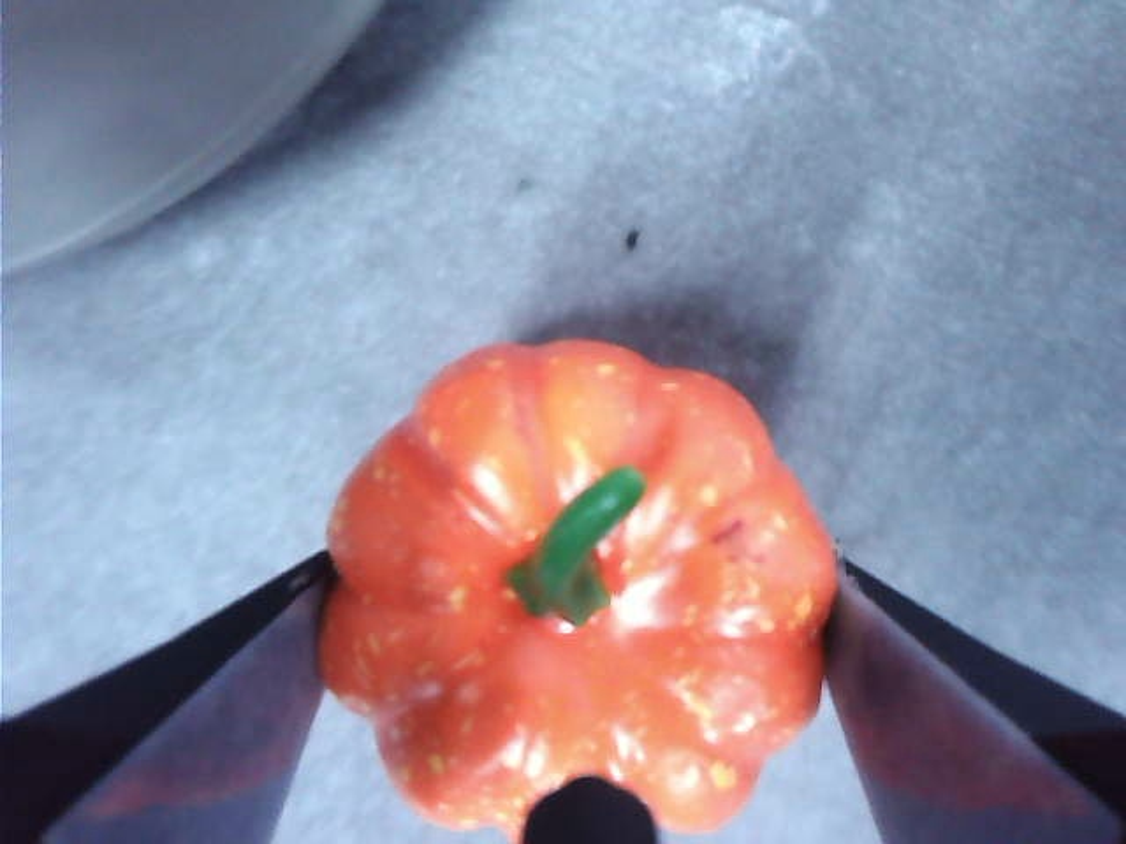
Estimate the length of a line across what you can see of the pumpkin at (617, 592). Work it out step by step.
True span ≈ 6.5 cm
Endpoints: (339, 575), (829, 605)
Apparent span = √((829 - 339)² + (605 - 575)²) = 491 px
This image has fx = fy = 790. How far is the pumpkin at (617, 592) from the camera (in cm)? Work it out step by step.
Distance from the camera = focal length · true span / apparent span = 790 · 6.5 / 491 = 10.5 cm
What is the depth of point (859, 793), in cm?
5.3
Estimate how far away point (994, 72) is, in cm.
15.4
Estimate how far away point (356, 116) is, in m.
0.161
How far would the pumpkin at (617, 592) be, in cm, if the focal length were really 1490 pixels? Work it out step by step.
Distance from the camera = focal length · true span / apparent span = 1490 · 6.5 / 491 = 19.7 cm
